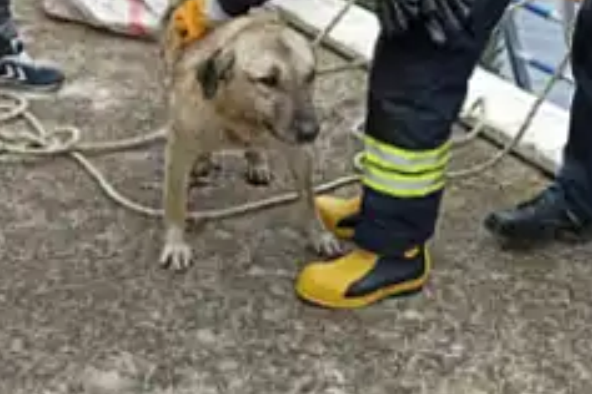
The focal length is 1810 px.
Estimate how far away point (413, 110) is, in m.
3.77
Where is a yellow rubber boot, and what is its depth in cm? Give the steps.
Location: (363, 278)
Edges: (296, 290), (428, 268)
Span in the image = √((428 - 296)² + (290 - 268)²) = 134 px
Real span ≈ 28.5 cm
Depth = focal length · real span / span in the image = 1810 · 28.5 / 134 = 385.0 cm
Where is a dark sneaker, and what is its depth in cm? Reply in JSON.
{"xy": [540, 223], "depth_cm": 409.6}
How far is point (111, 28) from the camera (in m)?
5.73
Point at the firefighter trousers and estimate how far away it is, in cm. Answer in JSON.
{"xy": [423, 113], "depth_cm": 377.2}
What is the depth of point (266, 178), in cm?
451.9
